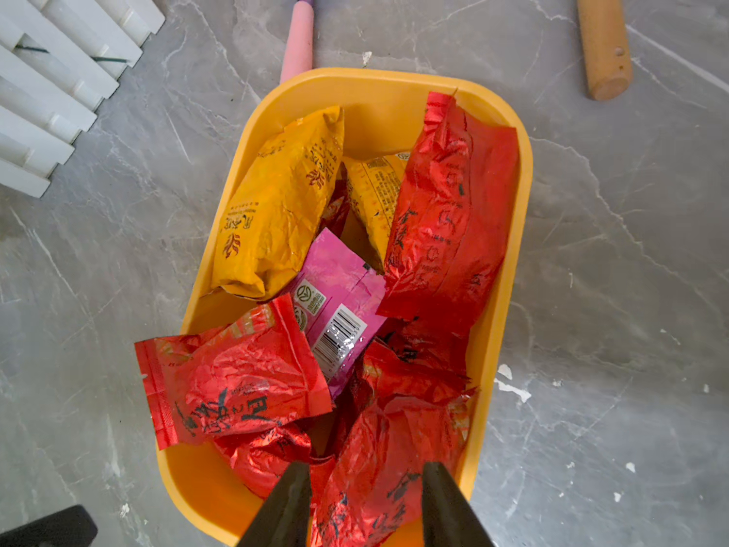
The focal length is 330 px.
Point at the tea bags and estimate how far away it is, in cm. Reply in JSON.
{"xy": [433, 222], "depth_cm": 13.8}
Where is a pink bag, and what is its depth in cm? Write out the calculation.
Position in the image: (333, 307)
Edge pixels: (288, 286), (371, 338)
Size in the image = √((371 − 288)² + (338 − 286)²) = 98 px
True size ≈ 4.9 cm
Distance = focal length × true size ÷ size in the image = 330 × 4.9 ÷ 98 = 16.5 cm
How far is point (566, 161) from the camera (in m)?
0.221
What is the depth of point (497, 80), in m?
0.240
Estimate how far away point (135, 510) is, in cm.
23.9
